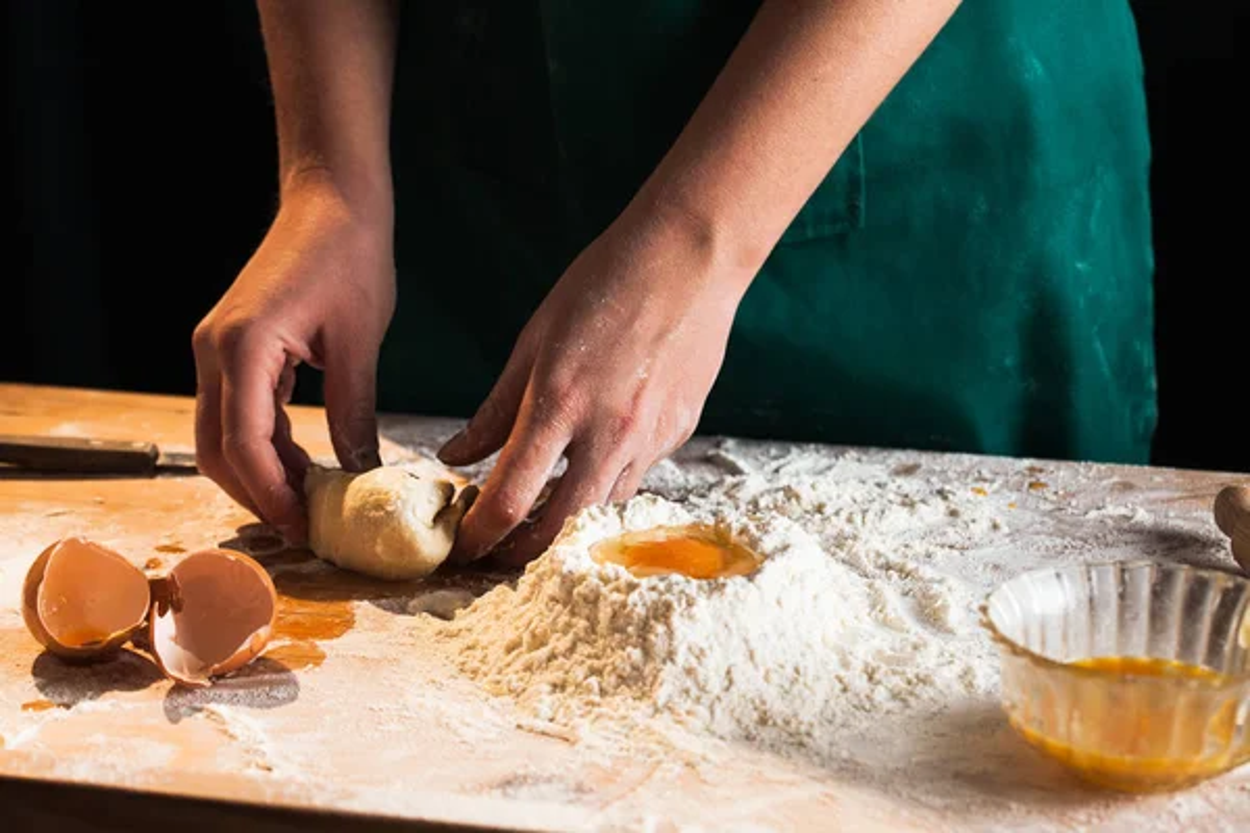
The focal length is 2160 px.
the dough ball at (384, 519) camera range ... 0.903 meters.
point-to-point distance the dough ball at (384, 519)–the brown eggshell at (211, 615) ... 0.093 meters.
the spot at (778, 169) to the spot at (915, 140) dist ... 0.184 meters.
